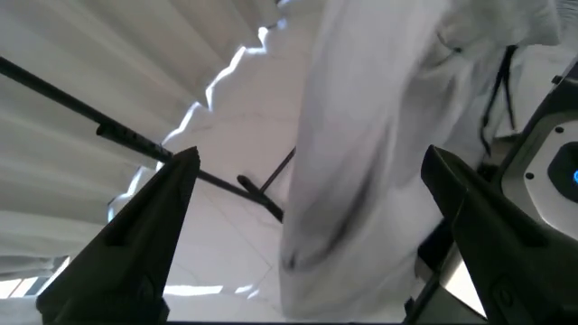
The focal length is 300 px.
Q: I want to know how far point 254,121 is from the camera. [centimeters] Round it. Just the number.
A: 136
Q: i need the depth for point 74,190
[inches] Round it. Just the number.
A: 51
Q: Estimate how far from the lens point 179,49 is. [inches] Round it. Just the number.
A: 51
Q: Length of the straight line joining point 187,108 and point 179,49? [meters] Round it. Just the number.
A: 0.30
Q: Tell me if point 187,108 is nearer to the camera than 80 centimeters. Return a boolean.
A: false
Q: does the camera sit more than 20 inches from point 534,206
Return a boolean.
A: false
